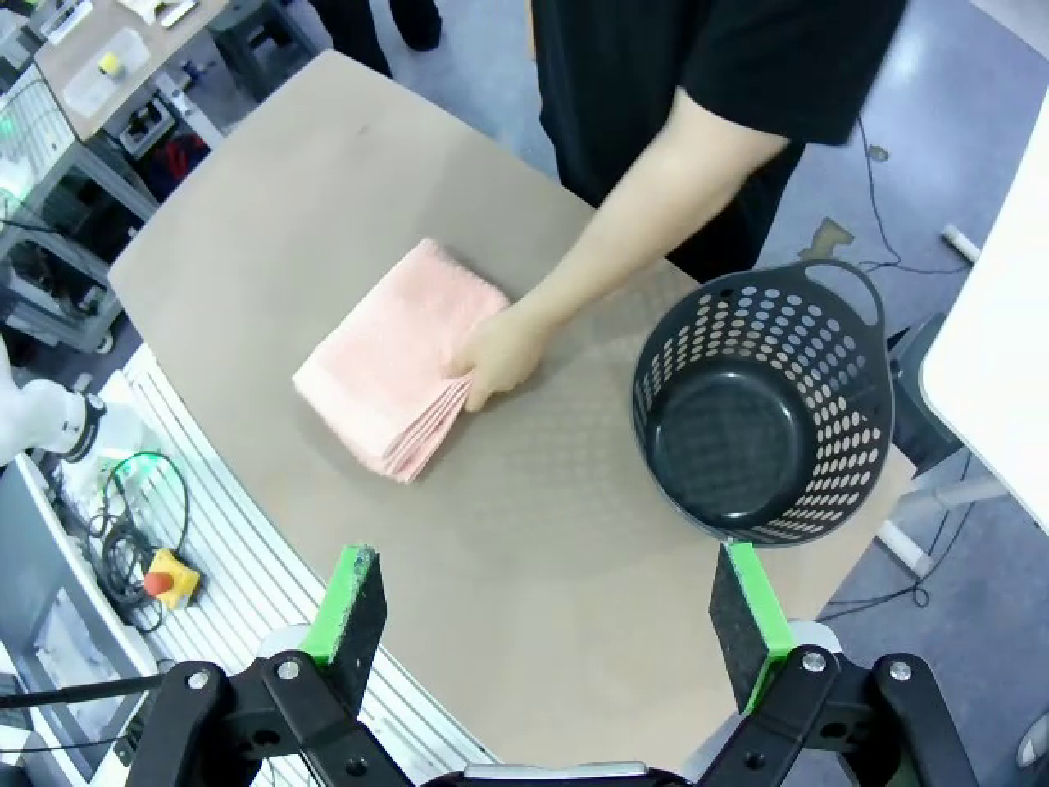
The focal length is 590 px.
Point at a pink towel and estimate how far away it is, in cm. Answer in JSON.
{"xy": [377, 384], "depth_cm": 68.8}
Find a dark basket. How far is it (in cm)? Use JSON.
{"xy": [762, 386], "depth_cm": 67.2}
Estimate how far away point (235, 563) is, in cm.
86.8
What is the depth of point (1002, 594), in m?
1.30
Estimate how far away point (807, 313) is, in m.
0.53
